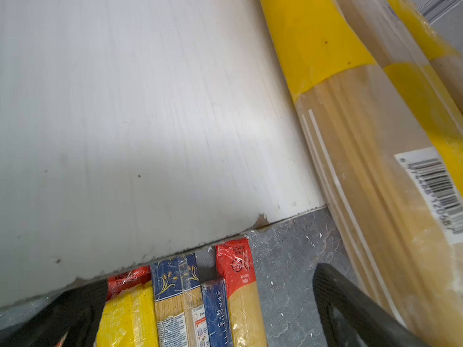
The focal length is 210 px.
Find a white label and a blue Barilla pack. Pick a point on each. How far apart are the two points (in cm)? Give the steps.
White label: at (170, 327), depth ≈ 30.3 cm
Blue Barilla pack: at (213, 288), depth ≈ 36.9 cm
Gap in the image plane ≈ 6.2 cm
Depth gap = 36.9 - 30.3 = 6.6 cm
Straight-line distance = √(gap in the image plane² + depth gap²) = √(6.2² + 6.6²) = 9.1 cm
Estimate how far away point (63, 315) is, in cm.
7.1
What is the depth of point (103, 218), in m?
0.077
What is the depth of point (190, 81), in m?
0.116
